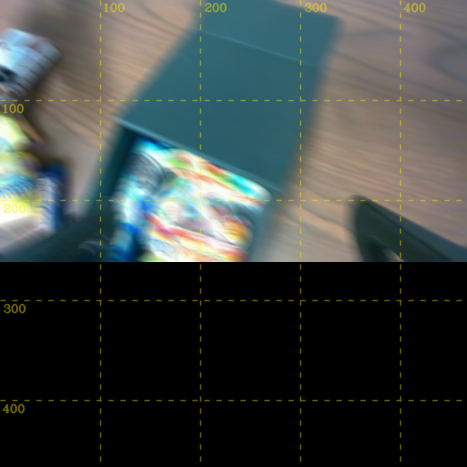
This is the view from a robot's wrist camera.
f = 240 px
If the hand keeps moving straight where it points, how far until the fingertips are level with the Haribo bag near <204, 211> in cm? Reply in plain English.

15 cm in the pointing direction.

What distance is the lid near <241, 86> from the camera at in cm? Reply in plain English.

Close to 30 cm.

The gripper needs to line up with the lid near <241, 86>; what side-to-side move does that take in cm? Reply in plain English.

Roughly 1 cm to the right.

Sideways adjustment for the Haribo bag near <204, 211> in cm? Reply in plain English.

That's 3 cm to the left.

